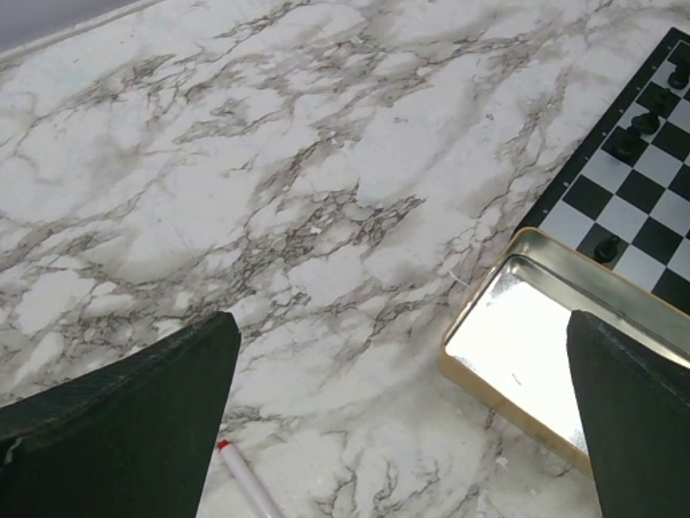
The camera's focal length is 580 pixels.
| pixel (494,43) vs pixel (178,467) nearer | pixel (178,467) |
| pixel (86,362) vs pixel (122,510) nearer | pixel (122,510) |
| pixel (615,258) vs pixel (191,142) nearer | pixel (615,258) |
